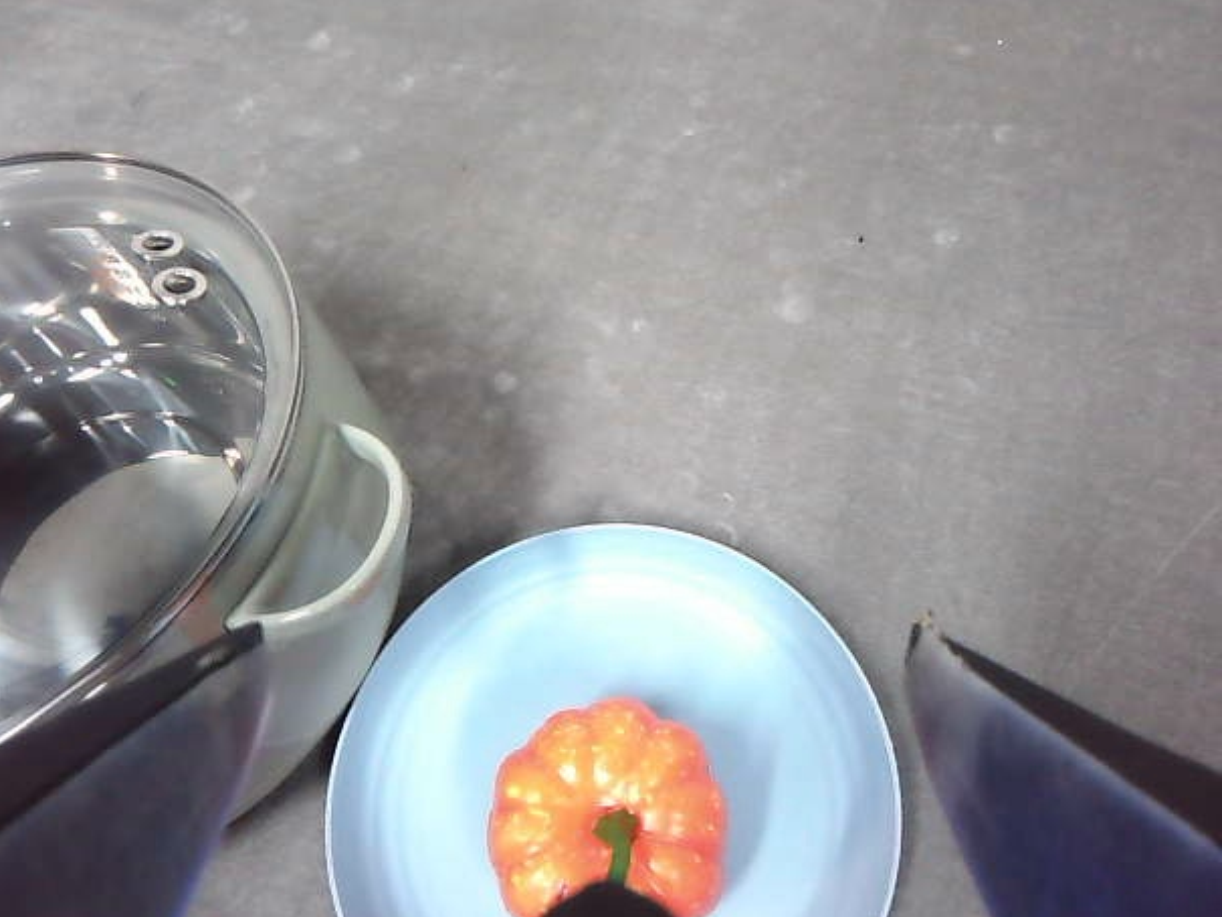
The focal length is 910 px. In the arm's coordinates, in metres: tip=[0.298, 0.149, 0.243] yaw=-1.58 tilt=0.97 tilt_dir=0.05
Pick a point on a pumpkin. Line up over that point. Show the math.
Pumpkin: pixel (606, 800)
Spot straight below the gripper: (626, 874)
Error right in the image ≈ -0.005 m
Error up in the image ≈ 0.021 m
Image right, in the arm's axes = (cos(yaw), sin(yaw)) = (cos(-1.58), sin(-1.58)) = (-0.009, -1.000)
Image up, in the arm's axes = (-sin(yaw), cos(yaw)) = (1.000, -0.009)
Move = error right × image right + error up × image up = -0.005 × (-0.009, -1.000) + 0.021 × (1.000, -0.009) = (0.021, 0.005) m
New position = tip + move = (0.298, 0.149) + (0.021, 0.005) = (0.319, 0.154) m
Distance to move = √(0.021² + 0.005²) = 0.022 m
Lined up before the move (within 0.02 m)? 0.022 ≥ 0.02, so no
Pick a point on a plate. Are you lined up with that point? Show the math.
Plate: pixel (596, 598)
Spot straight below the gripper: (626, 874)
Error right in the image ≈ -0.012 m
Error up in the image ≈ 0.112 m
Image right, in the arm's axes = (cos(yaw), sin(yaw)) = (cos(-1.58), sin(-1.58)) = (-0.009, -1.000)
Image up, in the arm's axes = (-sin(yaw), cos(yaw)) = (1.000, -0.009)
Move = error right × image right + error up × image up = -0.012 × (-0.009, -1.000) + 0.112 × (1.000, -0.009) = (0.112, 0.011) m
New position = tip + move = (0.298, 0.149) + (0.112, 0.011) = (0.410, 0.160) m
Distance to move = √(0.112² + 0.011²) = 0.113 m
Lined up (within 0.02 m)? 0.113 ≥ 0.02, so no
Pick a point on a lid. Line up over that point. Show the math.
Lid: pixel (71, 394)
Spot straight below the gripper: (626, 874)
Error right in the image ≈ -0.231 m
Error up in the image ≈ 0.186 m
Image right, in the arm's axes = (cos(yaw), sin(yaw)) = (cos(-1.58), sin(-1.58)) = (-0.009, -1.000)
Image up, in the arm's axes = (-sin(yaw), cos(yaw)) = (1.000, -0.009)
Move = error right × image right + error up × image up = -0.231 × (-0.009, -1.000) + 0.186 × (1.000, -0.009) = (0.188, 0.229) m
New position = tip + move = (0.298, 0.149) + (0.188, 0.229) = (0.486, 0.378) m
Distance to move = √(0.188² + 0.229²) = 0.296 m
Lined up before the move (within 0.02 m)? 0.296 ≥ 0.02, so no
